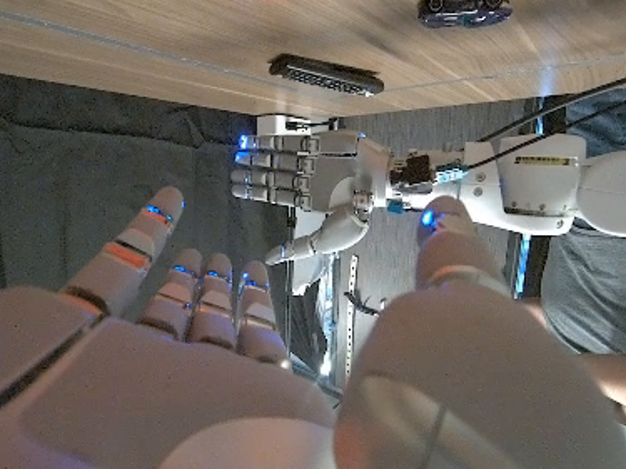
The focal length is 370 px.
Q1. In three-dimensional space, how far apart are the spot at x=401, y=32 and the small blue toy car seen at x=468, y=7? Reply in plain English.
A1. approx 87 millimeters

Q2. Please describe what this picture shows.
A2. A robot's wrist camera shows a pale robotic hand in the foreground and another robotic hand and arm beyond it, beside a wooden surface holding a couple of small objects.

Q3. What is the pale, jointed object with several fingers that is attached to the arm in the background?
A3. A robotic hand

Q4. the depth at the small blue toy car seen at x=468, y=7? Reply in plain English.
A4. 321 millimeters from the camera.

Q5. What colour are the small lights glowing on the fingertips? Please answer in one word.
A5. Blue

